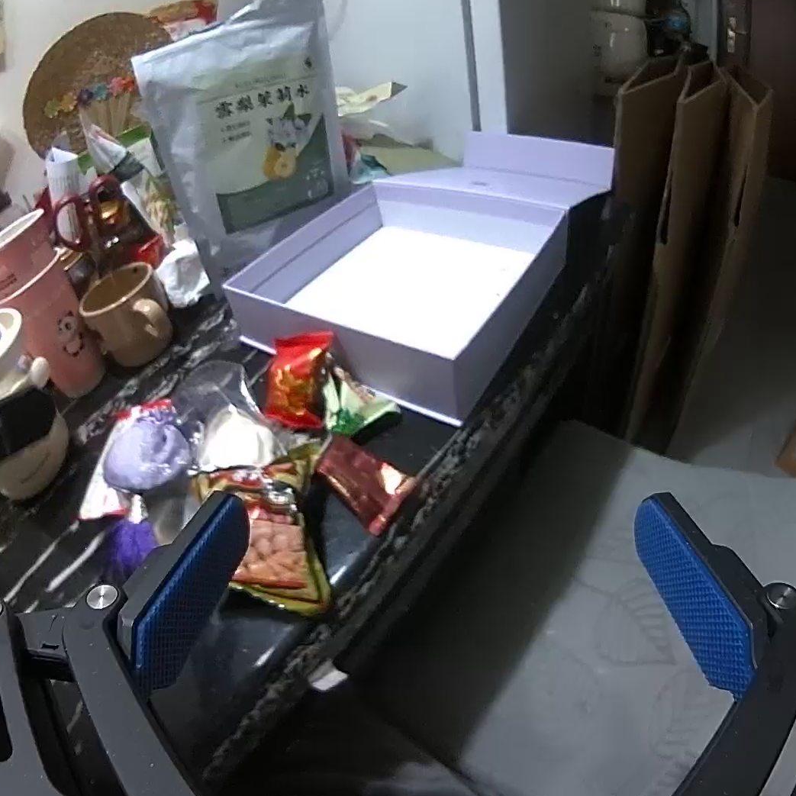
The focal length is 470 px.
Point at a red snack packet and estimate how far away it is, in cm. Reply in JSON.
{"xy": [298, 378], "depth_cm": 30.1}
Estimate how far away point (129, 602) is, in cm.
6.3
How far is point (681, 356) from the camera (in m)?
0.863
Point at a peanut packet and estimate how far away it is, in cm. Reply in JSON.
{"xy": [277, 542], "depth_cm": 21.6}
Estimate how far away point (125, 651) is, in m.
0.055
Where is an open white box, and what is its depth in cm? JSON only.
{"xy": [406, 285], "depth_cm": 42.7}
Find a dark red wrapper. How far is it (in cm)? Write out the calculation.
Location: (364, 472)
Endpoints: (318, 460), (398, 510)
Apparent size = sqrt((398 - 318)^2 + (510 - 460)^2) = 94 px
True size: about 5.6 cm
Distance from the camera = focal length * true size / apparent size = 470 * 5.6 / 94 = 28.0 cm
